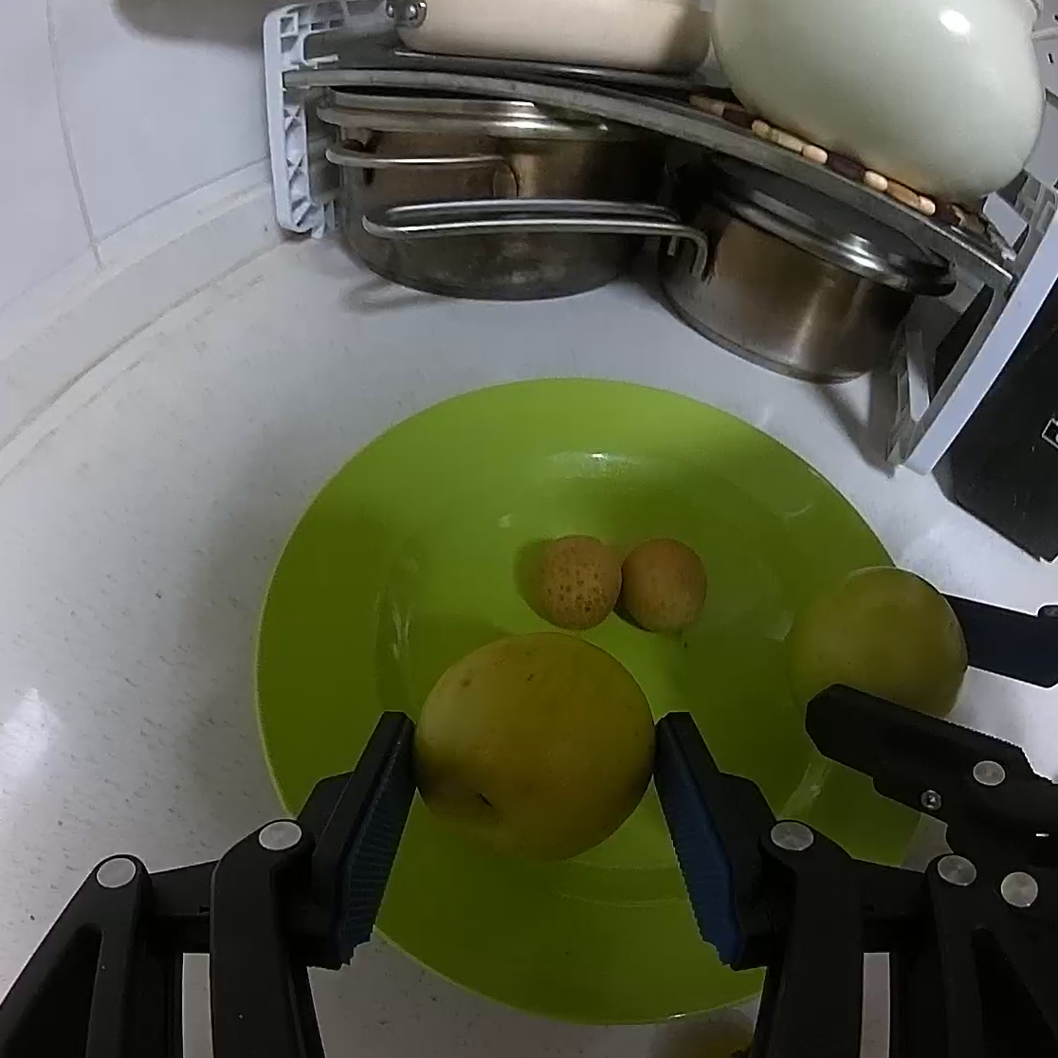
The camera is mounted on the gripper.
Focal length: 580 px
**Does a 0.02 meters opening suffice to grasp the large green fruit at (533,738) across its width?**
no

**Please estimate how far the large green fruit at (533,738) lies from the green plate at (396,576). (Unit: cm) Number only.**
9.5

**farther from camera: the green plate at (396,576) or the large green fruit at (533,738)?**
green plate

